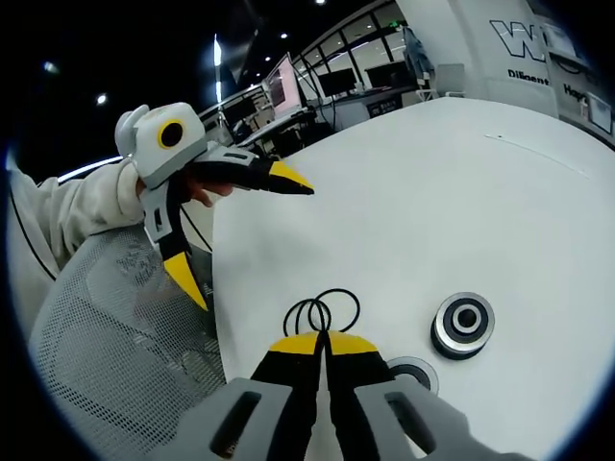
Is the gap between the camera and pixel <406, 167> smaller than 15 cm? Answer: No
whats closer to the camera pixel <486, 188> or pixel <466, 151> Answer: Pixel <486, 188>
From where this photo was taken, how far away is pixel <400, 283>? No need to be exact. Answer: Around 15 cm
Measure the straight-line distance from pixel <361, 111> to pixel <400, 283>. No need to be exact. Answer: Around 218 cm
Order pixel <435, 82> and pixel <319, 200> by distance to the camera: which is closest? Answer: Pixel <319, 200>
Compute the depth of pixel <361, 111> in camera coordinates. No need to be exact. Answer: Around 182 cm
